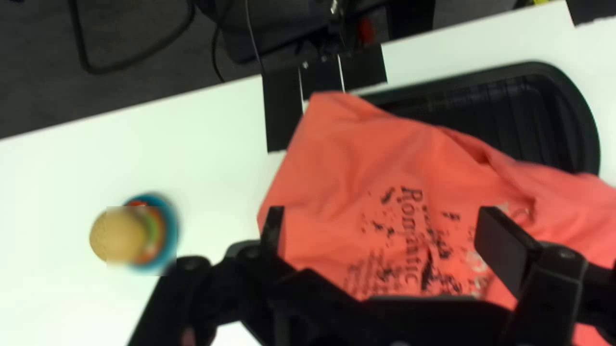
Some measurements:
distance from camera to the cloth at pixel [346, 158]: 37.0 cm
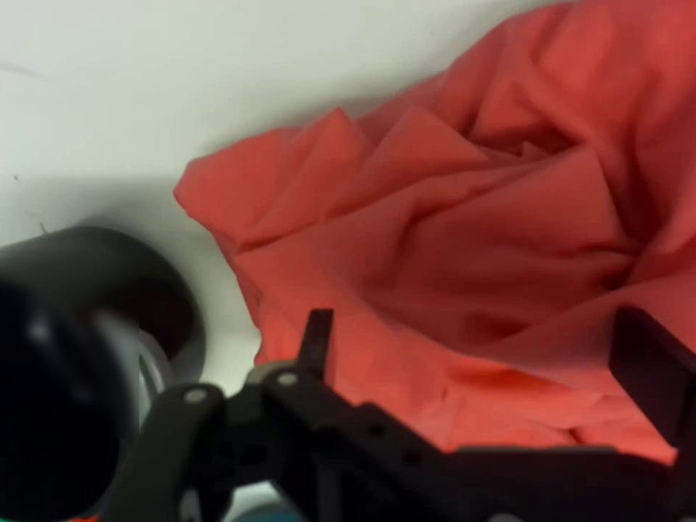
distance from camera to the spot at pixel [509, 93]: 18.9 cm
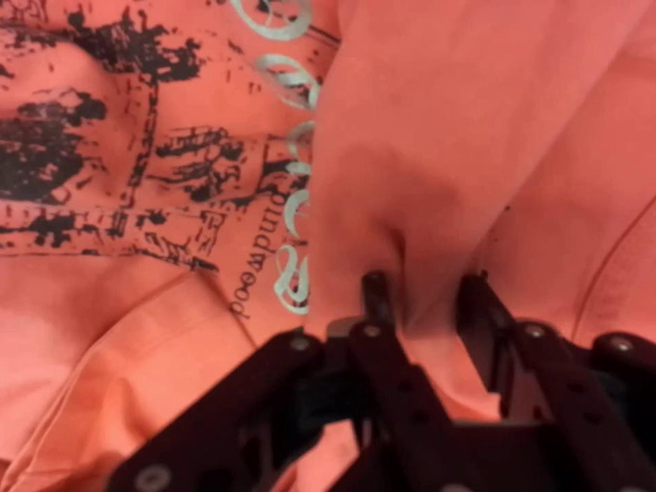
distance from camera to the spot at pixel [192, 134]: 17.6 cm
